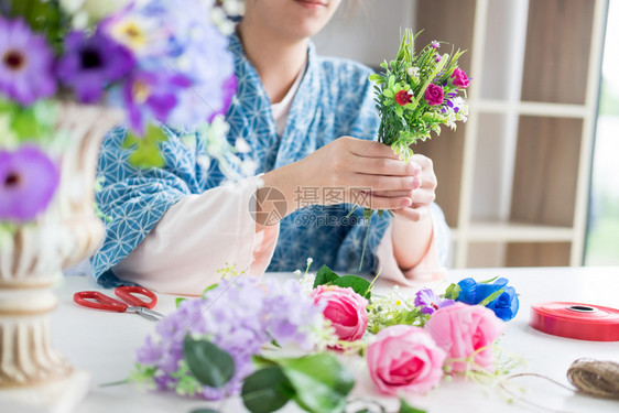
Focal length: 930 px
what is distance of the purple hydrangea located at (231, 327) to the camera
(in metres) Roughly is fine.
Answer:
0.87 metres
Along the viewing direction, how far away is the scissors? (in metres) Roughly is fine.
Answer:
1.15 metres
Tell me if the small bouquet located at (419, 95) would slide into a 0.21 metres opening without touching the sides. (yes/no)
Answer:
Yes
